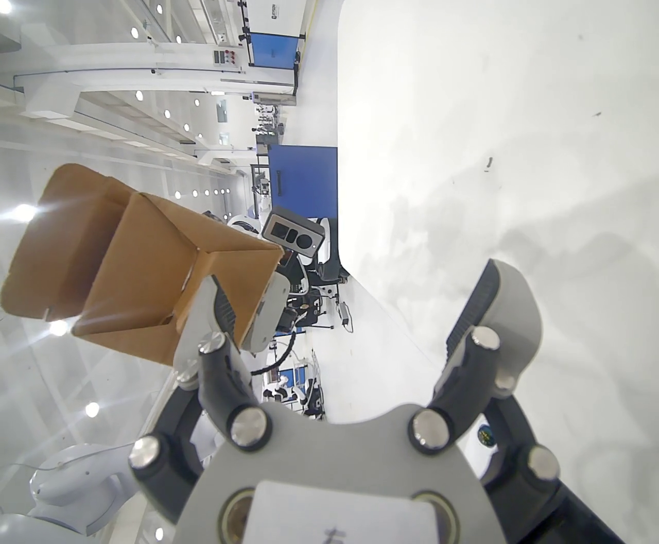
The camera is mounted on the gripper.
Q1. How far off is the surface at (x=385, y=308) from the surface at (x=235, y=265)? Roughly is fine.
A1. I'd say 30 cm.

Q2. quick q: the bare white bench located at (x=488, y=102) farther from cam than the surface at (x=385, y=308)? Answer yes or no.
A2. No.

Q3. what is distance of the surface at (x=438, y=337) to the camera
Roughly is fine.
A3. Looks like 27 cm.

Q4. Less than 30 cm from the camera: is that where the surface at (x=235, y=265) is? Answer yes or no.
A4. Yes.

